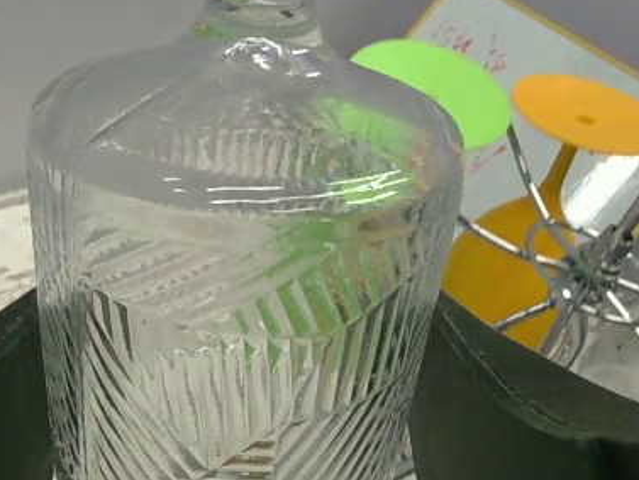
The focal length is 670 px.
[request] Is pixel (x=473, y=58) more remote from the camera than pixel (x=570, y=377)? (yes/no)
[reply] yes
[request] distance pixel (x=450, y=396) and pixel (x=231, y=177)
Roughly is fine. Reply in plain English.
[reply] Looks like 0.05 m.
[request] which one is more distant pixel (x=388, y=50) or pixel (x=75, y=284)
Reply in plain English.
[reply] Pixel (x=388, y=50) is further.
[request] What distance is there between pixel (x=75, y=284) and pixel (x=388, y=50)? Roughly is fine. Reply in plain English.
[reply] Around 0.25 m, point to point.
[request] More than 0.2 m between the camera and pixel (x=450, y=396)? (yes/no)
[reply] no
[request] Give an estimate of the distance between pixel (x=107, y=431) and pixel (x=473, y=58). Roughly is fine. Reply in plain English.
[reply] roughly 0.77 m
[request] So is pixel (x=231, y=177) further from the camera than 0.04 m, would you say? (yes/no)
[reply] yes
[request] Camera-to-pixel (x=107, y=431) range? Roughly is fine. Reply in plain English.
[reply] About 0.10 m.
